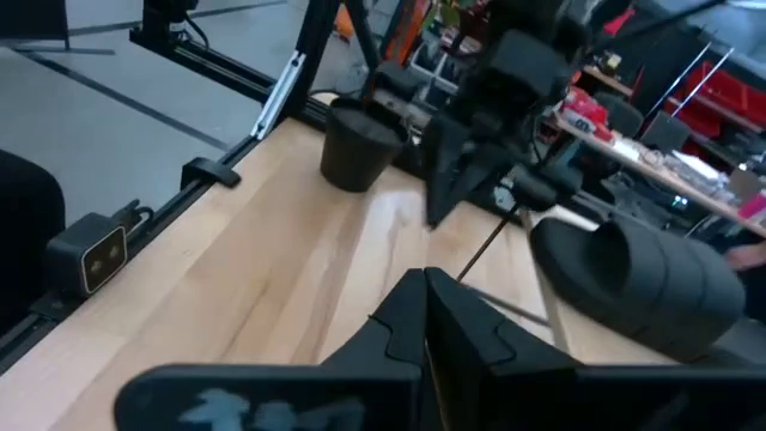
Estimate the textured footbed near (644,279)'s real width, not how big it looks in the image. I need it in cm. 8.1cm
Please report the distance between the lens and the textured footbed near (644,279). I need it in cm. 26.6cm
